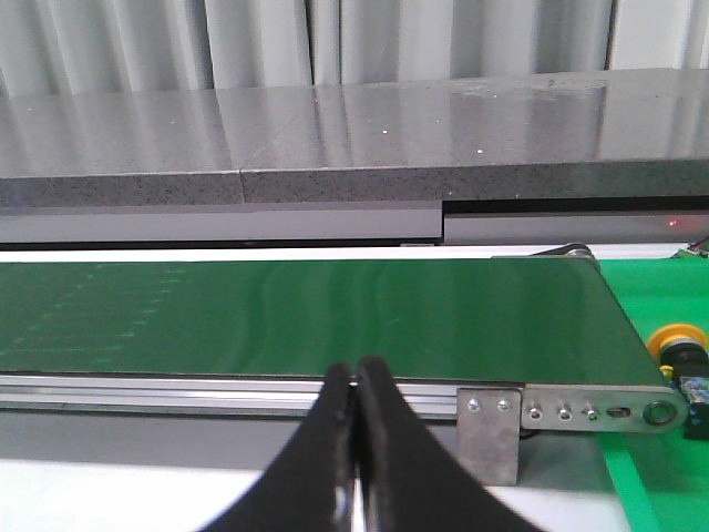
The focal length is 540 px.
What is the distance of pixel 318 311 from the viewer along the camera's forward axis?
0.37 m

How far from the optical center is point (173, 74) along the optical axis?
107.4 cm

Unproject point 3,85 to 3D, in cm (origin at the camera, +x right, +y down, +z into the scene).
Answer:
(-70.5, -33.5, 108.5)

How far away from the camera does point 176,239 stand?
2.094ft

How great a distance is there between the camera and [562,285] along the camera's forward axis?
0.38m

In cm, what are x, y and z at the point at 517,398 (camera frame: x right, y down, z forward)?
(8.4, 7.5, 28.6)

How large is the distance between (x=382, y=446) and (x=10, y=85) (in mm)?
1257

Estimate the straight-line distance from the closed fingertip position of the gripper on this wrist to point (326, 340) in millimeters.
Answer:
222

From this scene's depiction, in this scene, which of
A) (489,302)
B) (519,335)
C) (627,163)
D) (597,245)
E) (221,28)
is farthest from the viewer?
(221,28)

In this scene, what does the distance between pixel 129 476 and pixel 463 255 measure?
369 mm

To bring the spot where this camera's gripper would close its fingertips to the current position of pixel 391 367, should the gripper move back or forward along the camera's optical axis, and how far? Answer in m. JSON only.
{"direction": "forward", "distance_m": 0.191}

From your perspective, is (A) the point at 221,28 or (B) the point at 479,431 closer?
(B) the point at 479,431

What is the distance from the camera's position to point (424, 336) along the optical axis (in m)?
0.33

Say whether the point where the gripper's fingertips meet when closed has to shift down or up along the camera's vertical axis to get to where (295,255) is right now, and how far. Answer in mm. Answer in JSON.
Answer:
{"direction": "up", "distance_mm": 31}

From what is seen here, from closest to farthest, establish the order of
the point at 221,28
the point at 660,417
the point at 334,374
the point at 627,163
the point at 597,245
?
the point at 334,374 < the point at 660,417 < the point at 627,163 < the point at 597,245 < the point at 221,28

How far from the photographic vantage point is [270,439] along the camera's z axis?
369 millimetres

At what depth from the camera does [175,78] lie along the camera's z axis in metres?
1.07

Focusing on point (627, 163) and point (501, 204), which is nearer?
point (627, 163)

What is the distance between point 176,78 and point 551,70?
71.9cm

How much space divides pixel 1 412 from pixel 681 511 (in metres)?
0.45

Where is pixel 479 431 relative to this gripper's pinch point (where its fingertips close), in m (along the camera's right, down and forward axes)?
(0.065, 0.065, 0.182)

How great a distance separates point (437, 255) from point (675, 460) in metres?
0.30

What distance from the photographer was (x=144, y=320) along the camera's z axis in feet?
1.23

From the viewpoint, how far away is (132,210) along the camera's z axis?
62.4cm

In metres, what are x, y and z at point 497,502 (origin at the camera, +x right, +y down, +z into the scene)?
(0.017, 0.030, 0.067)

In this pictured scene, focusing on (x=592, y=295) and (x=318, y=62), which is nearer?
(x=592, y=295)

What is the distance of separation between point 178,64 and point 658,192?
86.5 cm
